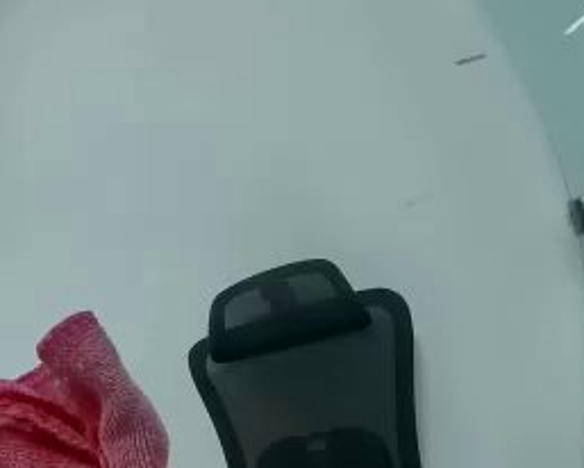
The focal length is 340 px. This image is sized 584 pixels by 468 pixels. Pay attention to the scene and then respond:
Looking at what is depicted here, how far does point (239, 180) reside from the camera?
0.92m

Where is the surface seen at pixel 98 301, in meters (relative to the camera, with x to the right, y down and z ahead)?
(-0.594, 0.197, 0.947)

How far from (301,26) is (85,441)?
103.9 cm

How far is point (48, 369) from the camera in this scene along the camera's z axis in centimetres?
7.6

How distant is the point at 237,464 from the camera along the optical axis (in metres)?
0.76

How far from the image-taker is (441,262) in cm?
86.9

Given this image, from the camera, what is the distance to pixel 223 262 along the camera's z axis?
0.92 metres

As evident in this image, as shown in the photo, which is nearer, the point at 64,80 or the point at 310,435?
the point at 310,435

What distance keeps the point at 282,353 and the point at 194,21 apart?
3.068 feet

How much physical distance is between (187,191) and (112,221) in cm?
25.8

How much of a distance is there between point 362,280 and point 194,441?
68.0cm

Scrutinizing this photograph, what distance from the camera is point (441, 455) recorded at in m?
0.83

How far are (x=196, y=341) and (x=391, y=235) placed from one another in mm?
581

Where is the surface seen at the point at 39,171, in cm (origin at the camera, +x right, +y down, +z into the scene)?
(-82.8, -26.4, 98.1)

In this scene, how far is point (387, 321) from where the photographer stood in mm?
776

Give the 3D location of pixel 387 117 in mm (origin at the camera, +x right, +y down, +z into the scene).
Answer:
(236, -280, 893)

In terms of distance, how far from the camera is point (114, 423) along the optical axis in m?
0.08

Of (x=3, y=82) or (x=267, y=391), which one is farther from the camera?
(x=3, y=82)

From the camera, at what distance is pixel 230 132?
92.6cm

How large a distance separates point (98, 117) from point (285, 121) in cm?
56.6
